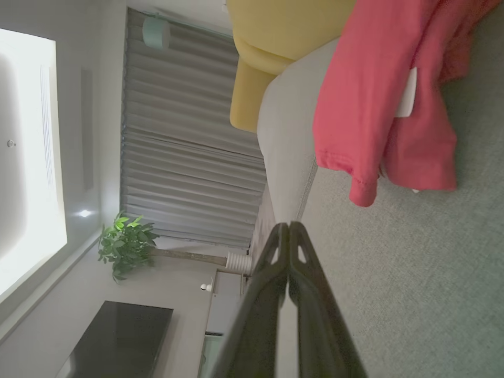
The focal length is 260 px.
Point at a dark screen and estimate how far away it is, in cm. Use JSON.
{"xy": [117, 342], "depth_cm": 236.4}
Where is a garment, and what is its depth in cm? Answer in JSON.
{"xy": [385, 105], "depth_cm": 14.7}
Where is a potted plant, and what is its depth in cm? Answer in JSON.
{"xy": [126, 244], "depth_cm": 309.6}
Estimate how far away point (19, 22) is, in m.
1.87
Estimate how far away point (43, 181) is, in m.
2.77
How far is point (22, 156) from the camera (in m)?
2.42
